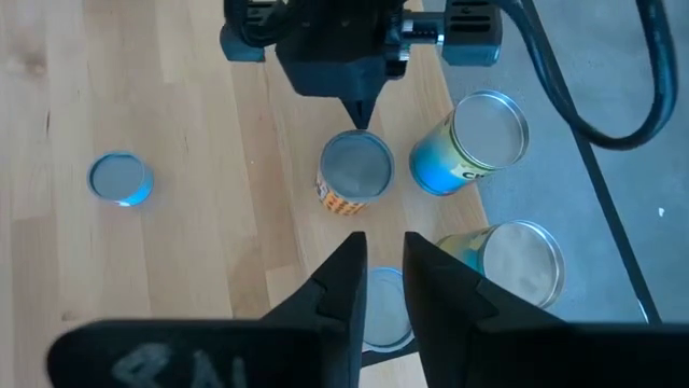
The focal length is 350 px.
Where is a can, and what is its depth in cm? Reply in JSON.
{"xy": [475, 144], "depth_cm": 27.6}
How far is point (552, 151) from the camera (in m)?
1.633
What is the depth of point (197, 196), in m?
0.464
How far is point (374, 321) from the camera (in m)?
0.270
